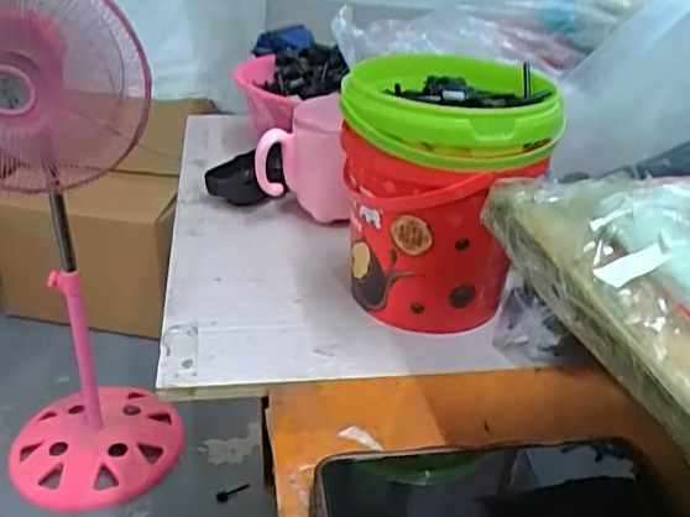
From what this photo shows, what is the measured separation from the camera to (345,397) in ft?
1.33

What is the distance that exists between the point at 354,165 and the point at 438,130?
71 mm

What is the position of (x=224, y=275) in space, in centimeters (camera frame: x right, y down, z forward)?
(-8.8, 1.2, 51.0)

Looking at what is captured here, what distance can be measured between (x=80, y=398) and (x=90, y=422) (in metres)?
0.06

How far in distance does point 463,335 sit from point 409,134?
0.479ft

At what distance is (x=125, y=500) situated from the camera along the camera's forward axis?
4.004 feet

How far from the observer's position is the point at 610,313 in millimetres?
247

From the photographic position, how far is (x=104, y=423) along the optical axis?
130.4cm

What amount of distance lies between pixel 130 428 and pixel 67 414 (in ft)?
0.44

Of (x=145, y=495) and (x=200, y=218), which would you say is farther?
(x=145, y=495)

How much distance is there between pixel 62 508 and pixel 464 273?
104.1 centimetres

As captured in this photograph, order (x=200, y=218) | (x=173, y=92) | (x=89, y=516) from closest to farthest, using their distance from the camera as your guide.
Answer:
(x=200, y=218) < (x=89, y=516) < (x=173, y=92)

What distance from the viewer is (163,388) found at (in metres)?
0.40

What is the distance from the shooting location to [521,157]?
39.7 centimetres

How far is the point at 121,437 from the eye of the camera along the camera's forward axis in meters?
1.29

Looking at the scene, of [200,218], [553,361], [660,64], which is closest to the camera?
[553,361]

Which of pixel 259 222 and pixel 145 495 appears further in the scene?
pixel 145 495

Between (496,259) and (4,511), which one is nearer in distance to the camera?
(496,259)

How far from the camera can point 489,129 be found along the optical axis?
1.244ft

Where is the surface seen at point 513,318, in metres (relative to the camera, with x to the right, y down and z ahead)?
(0.111, 0.039, 0.458)

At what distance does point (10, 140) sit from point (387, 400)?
0.74 m

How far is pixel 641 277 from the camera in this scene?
0.25m

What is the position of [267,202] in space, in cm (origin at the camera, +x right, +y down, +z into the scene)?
(-6.7, -4.9, 60.5)
